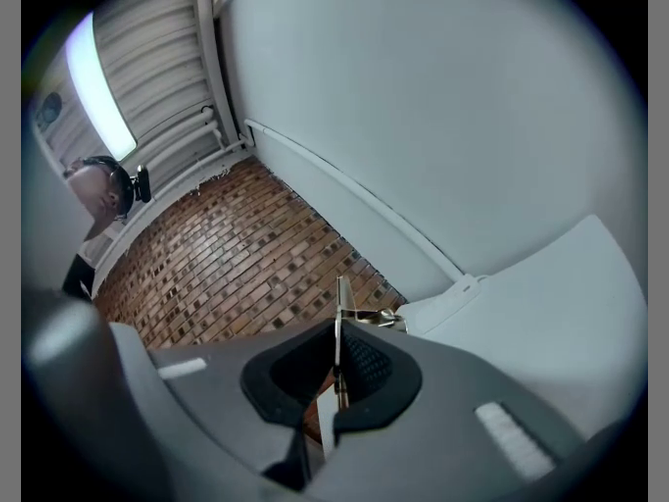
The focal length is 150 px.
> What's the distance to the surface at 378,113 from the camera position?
approximately 0.294 m
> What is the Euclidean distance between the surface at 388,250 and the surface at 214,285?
approximately 0.915 m
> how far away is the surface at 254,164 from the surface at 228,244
approximately 0.794 m
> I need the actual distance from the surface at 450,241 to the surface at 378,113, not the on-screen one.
approximately 0.402 m
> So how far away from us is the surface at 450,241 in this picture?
approximately 0.368 m
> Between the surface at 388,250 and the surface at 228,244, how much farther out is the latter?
approximately 0.155 m
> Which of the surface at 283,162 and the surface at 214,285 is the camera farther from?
the surface at 283,162
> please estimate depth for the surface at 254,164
approximately 1.104 m
